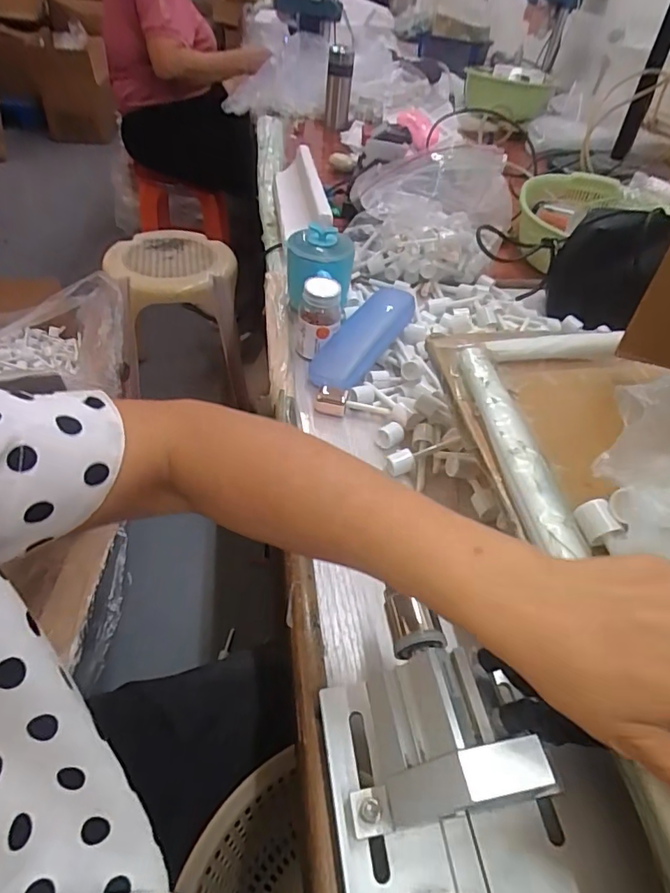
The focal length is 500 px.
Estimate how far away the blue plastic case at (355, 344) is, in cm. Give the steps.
Endpoints: (400, 289), (321, 387)
Physical span ≈ 13.6 cm
Span in pixels = √((400 − 321)² + (387 − 289)²) = 126 px
Distance from the camera = focal length × physical span / span in pixels = 500 × 13.6 / 126 = 54.0 cm
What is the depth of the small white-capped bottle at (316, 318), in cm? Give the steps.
Endpoints: (328, 277), (309, 360)
Physical span ≈ 9.2 cm
Span in pixels = √((328 − 309)² + (360 − 277)²) = 85 px
Distance from the camera = focal length × physical span / span in pixels = 500 × 9.2 / 85 = 54.1 cm
